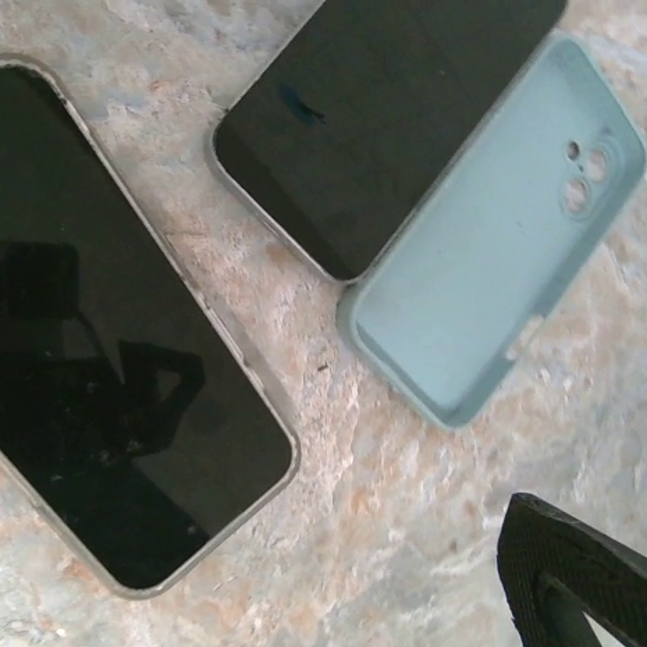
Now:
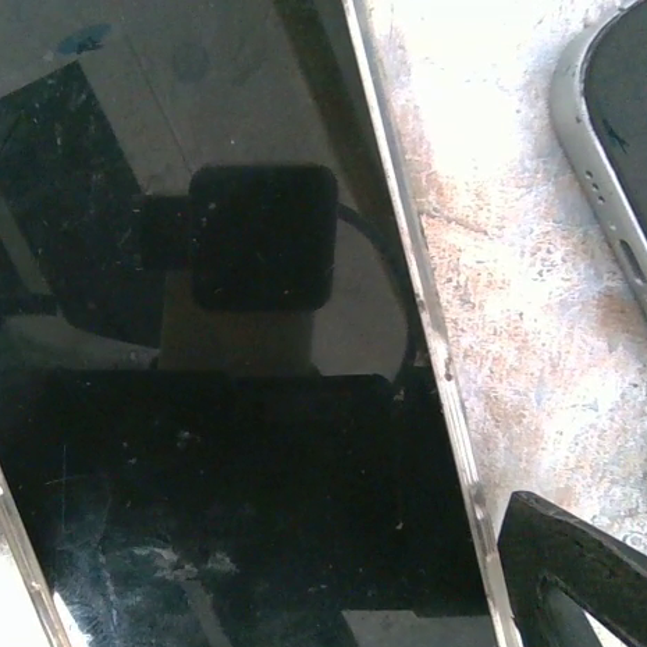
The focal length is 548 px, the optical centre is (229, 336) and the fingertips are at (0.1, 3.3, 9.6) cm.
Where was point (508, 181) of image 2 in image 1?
[203, 205]
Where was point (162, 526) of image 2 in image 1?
[95, 439]
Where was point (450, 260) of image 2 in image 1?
[189, 253]
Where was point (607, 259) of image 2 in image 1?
[263, 229]
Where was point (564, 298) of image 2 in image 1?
[250, 254]
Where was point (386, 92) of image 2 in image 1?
[128, 181]
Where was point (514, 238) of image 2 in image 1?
[216, 232]
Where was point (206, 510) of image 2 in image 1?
[117, 421]
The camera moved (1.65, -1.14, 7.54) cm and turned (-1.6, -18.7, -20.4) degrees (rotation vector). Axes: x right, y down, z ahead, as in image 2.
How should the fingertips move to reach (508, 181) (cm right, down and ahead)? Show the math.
In image 1: (203, 205)
Lens distortion: small
Without the rotation = (203, 205) rotated by (1.6, 18.7, 20.4) degrees = (437, 214)
Disparity in x = 437 - 508 = -71 px
Pixels from centre = 437 - 229 = 208 px
Depth = (focal length * move right - pixels from centre * move ahead) / disparity = (548 * 1.65 - 208 * 7.54) / (-71) = (904.2 - 1568.32) / (-71) = -664.12 / (-71) = 9.4 cm
Right of the camera = (x - centre x) * depth / focal length = (508 - 229) * 9.4 / 548 = 4.8 cm
Down from the camera = (y - centre y) * depth / focal length = (181 - 336) * 9.4 / 548 = -2.7 cm
Offset = (right, down, depth) - fingertips = (4.8, -2.7, 9.4) - (0.1, 3.3, 9.6) = (4.7, -6.0, -0.2) cm
If I closed now, would that point be between the fingertips? no
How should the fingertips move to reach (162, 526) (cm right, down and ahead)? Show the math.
In image 1: (95, 439)
Lens distortion: small
Without the rotation = (95, 439) rotated by (1.6, 18.7, 20.4) degrees = (249, 400)
Disparity in y = 400 - 526 = -126 px
Pixels from centre = 400 - 336 = 64 px
Depth = (focal length * move down - pixels from centre * move ahead) / disparity = (548 * (-1.14) - 64 * 7.54) / (-126) = (-624.72 - 482.56) / (-126) = -1107.28 / (-126) = 8.8 cm
Right of the camera = (x - centre x) * depth / focal length = (162 - 229) * 8.8 / 548 = -1.1 cm
Down from the camera = (y - centre y) * depth / focal length = (526 - 336) * 8.8 / 548 = 3.1 cm
Offset = (right, down, depth) - fingertips = (-1.1, 3.1, 8.8) - (0.1, 3.3, 9.6) = (-1.2, -0.2, -0.8) cm
If I closed now, would that point be between the fingertips? yes
